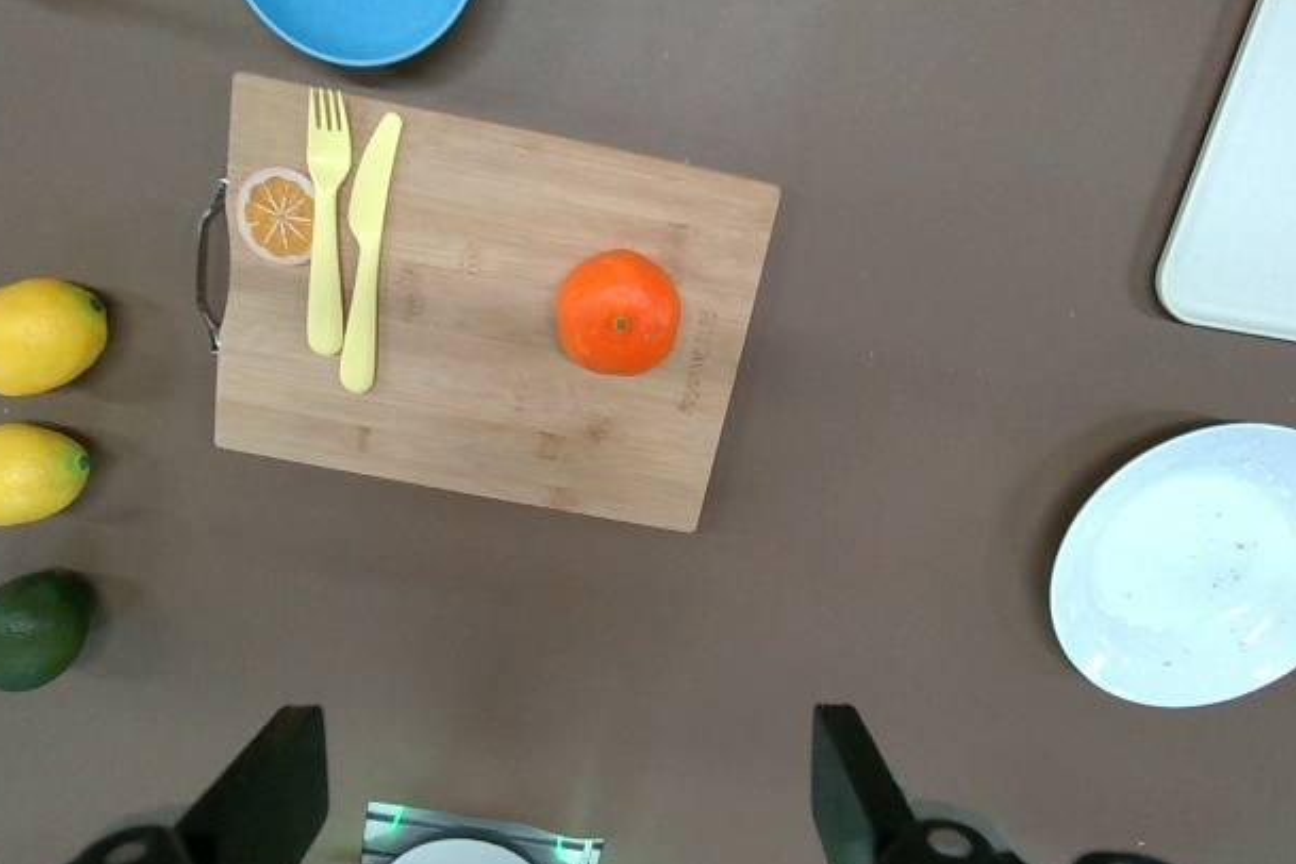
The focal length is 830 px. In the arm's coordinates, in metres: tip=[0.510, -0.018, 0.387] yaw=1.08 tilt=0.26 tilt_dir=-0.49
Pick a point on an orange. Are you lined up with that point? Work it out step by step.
Orange: pixel (620, 307)
Going straight down, the gripper lands at: (602, 325)
Error right in the image ~ 0.010 m
Error up in the image ~ 0.010 m
Image right, in the arm's axes = (cos(yaw), sin(yaw)) = (cos(1.08), sin(1.08)) = (0.471, 0.882)
Image up, in the arm's axes = (-sin(yaw), cos(yaw)) = (-0.882, 0.471)
Move = error right * image right + error up * image up = 0.010 * (0.471, 0.882) + 0.010 * (-0.882, 0.471) = (-0.004, 0.014) m
Goal = tip + move = (0.510, -0.018) + (-0.004, 0.014) = (0.506, -0.004) m
Distance to move = sqrt((-0.004)**2 + 0.014**2) = 0.015 m
Lined up (within 0.02 m)? 0.015 < 0.02, so yes
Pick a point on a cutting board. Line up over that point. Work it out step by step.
Cutting board: pixel (477, 407)
Going straight down, the gripper lands at: (602, 325)
Error right in the image ~ -0.085 m
Error up in the image ~ -0.068 m
Image right, in the arm's axes = (cos(yaw), sin(yaw)) = (cos(1.08), sin(1.08)) = (0.471, 0.882)
Image up, in the arm's axes = (-sin(yaw), cos(yaw)) = (-0.882, 0.471)
Move = error right * image right + error up * image up = -0.085 * (0.471, 0.882) + (-0.068) * (-0.882, 0.471) = (0.020, -0.107) m
Goal = tip + move = (0.510, -0.018) + (0.020, -0.107) = (0.530, -0.125) m
Distance to move = sqrt(0.020**2 + (-0.107)**2) = 0.109 m
Lined up to begin with (within 0.02 m)? 0.109 >= 0.02, so no
